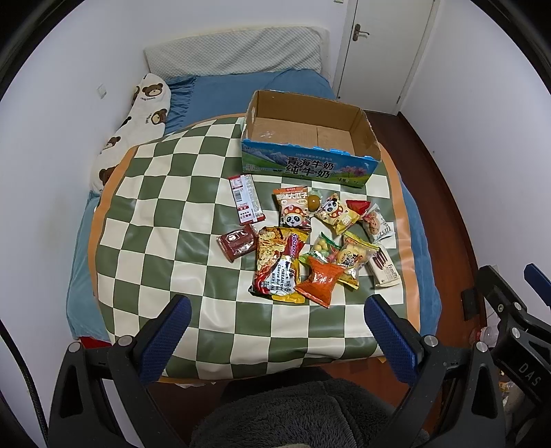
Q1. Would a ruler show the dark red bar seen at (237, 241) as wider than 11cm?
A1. no

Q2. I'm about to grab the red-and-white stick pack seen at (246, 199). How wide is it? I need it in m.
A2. approx. 0.056m

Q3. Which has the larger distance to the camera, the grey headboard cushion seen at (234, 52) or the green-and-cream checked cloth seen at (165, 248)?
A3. the grey headboard cushion

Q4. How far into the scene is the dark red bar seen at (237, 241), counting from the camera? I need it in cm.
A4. approx. 46.7cm

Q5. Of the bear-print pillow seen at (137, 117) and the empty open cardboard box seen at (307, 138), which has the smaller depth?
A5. the empty open cardboard box

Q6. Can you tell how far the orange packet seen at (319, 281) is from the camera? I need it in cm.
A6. approx. 42.3cm

